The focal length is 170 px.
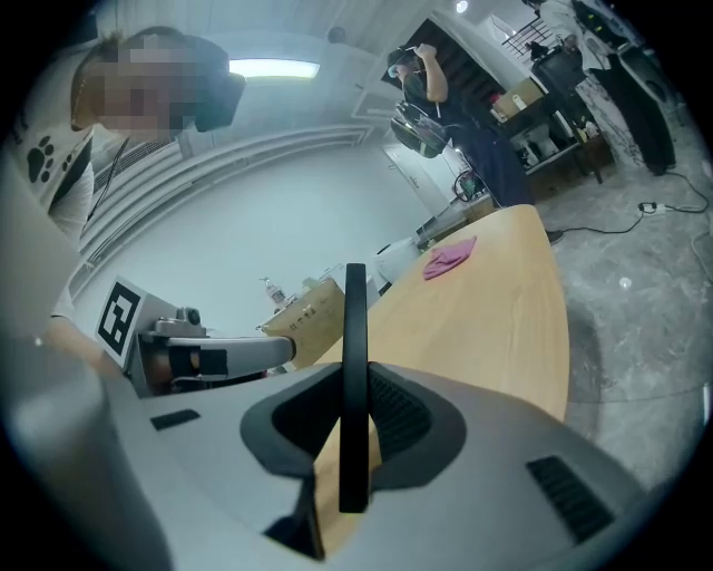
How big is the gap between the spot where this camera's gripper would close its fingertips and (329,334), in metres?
0.973

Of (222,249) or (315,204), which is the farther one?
(315,204)

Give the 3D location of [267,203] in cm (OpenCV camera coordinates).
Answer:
(-105.4, -94.2, 179.5)

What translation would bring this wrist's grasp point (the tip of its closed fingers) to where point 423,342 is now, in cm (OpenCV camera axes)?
(11.1, 4.0, 12.9)

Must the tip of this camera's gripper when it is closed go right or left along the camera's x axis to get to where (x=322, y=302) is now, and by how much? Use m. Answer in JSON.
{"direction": "left", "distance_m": 0.202}

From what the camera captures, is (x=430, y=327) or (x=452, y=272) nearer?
(x=430, y=327)

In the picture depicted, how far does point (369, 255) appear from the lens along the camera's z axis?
2.244m

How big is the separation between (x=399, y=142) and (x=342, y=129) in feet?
6.991

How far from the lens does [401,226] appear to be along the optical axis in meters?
2.691

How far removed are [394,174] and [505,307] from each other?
3644 millimetres

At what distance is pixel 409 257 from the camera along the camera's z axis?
1807 mm

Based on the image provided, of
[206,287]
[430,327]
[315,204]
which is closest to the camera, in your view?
[430,327]

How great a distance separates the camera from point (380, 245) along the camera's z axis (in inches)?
93.47

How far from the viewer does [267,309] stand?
157.3 cm

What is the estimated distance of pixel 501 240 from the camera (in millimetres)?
311

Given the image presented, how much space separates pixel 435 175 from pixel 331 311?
4.657 m

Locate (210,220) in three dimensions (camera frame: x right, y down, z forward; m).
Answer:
(-1.616, -0.682, 1.468)

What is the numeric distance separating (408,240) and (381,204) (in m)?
1.156

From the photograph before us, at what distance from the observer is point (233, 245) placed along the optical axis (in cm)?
154.1

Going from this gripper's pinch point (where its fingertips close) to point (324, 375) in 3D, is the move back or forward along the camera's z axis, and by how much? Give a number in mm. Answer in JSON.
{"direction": "back", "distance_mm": 22}

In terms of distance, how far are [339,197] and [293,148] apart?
1.005 m

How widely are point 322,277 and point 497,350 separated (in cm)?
166.9

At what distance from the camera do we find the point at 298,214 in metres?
1.931

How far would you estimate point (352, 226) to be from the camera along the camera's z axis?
224.0 centimetres

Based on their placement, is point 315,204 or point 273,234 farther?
point 315,204

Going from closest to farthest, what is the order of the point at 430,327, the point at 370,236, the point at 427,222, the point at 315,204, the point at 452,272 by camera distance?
the point at 430,327 → the point at 452,272 → the point at 315,204 → the point at 370,236 → the point at 427,222

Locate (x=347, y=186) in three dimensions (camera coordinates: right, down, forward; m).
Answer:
(-0.126, -1.450, 2.377)
